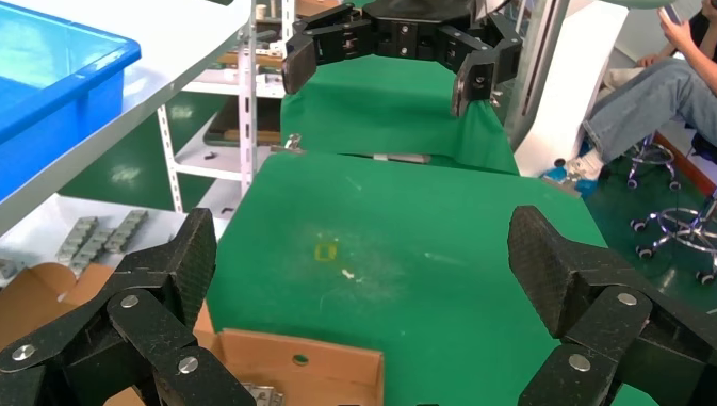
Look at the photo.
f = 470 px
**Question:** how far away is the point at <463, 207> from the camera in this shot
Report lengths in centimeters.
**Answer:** 80.3cm or so.

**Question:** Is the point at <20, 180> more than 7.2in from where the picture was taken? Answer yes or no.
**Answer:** yes

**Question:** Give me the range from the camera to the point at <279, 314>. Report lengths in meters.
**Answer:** It's 0.574m away.

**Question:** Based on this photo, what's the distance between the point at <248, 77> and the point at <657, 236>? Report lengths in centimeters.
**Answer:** Around 214.3cm.

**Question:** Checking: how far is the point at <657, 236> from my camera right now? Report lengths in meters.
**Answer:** Somewhere near 2.180m.

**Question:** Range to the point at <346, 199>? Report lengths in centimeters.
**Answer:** I'd say 78.9cm.

